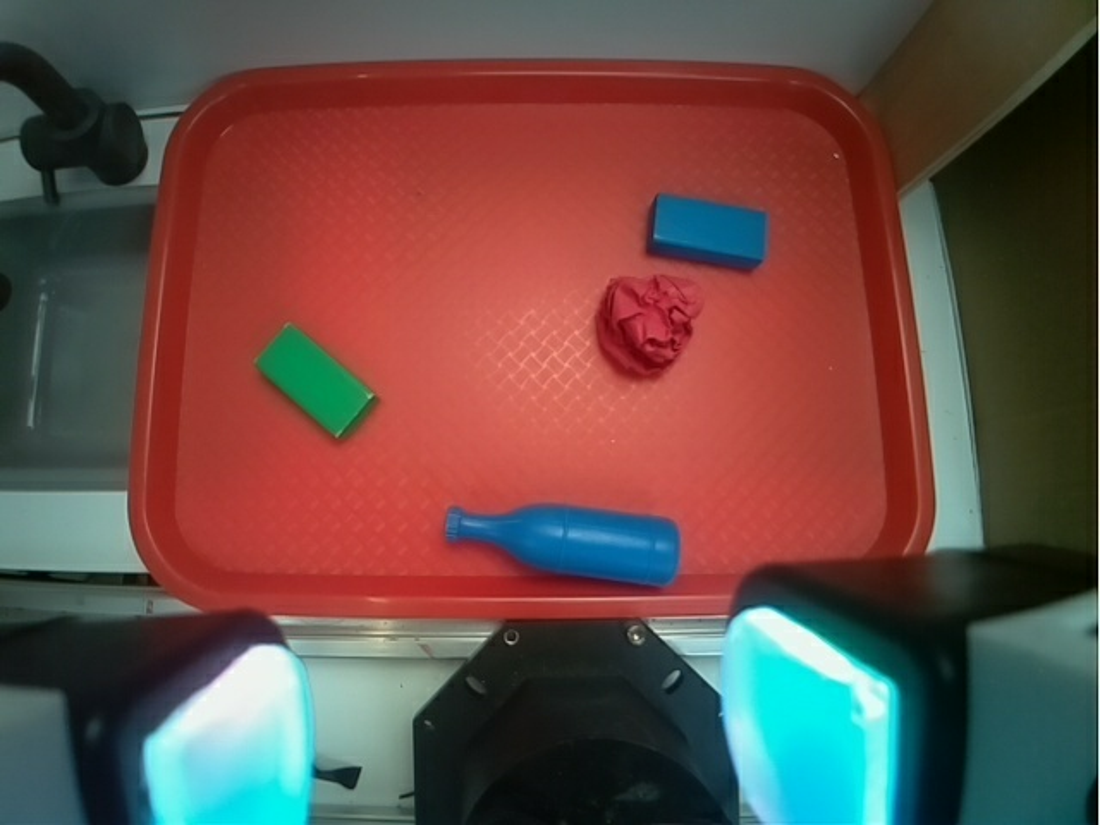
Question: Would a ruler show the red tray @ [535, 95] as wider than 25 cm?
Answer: Yes.

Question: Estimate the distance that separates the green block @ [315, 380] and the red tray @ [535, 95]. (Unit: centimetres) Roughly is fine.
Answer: ~20 cm.

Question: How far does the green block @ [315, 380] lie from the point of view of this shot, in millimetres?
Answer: ~283 mm.

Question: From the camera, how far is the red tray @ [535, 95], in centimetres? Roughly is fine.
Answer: ~31 cm.

